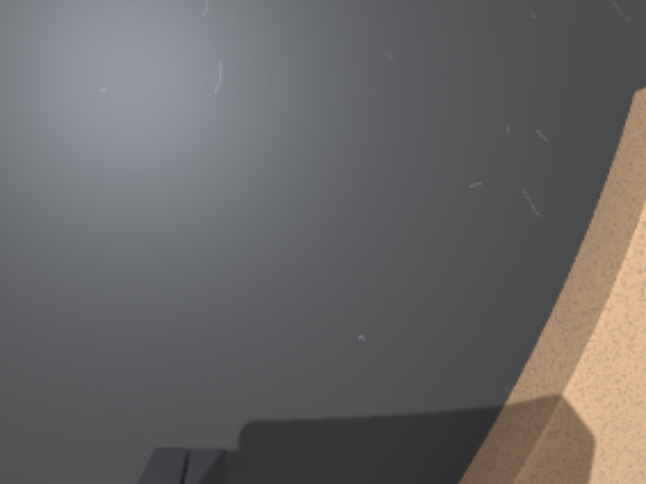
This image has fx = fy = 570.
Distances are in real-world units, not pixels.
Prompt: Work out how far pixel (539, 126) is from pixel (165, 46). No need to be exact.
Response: 10 centimetres.

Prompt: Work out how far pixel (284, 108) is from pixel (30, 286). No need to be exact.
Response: 8 centimetres.

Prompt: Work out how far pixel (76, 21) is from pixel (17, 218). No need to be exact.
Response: 5 centimetres.

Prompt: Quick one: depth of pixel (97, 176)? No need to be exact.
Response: 13 centimetres.

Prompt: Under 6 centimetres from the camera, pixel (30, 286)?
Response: No.

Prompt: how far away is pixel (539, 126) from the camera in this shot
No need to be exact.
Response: 14 centimetres.

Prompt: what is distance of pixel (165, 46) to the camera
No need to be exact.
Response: 13 centimetres.

